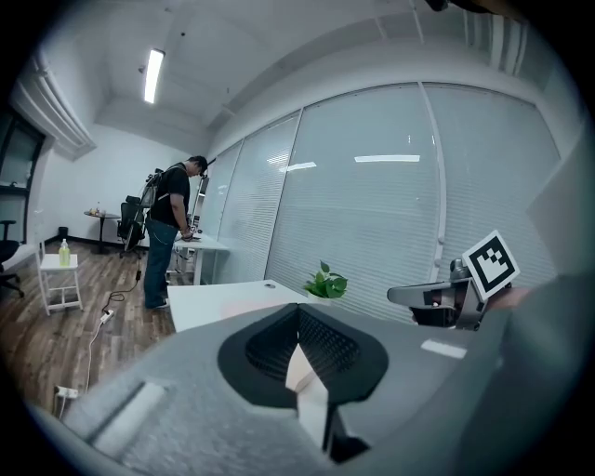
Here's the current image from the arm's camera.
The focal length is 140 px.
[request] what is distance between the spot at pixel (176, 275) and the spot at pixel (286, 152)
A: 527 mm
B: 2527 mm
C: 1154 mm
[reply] B
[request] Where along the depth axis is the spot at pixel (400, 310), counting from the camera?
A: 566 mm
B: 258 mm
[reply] A
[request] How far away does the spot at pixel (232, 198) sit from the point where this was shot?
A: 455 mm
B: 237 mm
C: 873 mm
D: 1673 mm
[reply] D
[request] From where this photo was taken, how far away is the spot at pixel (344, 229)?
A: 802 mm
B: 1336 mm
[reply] A
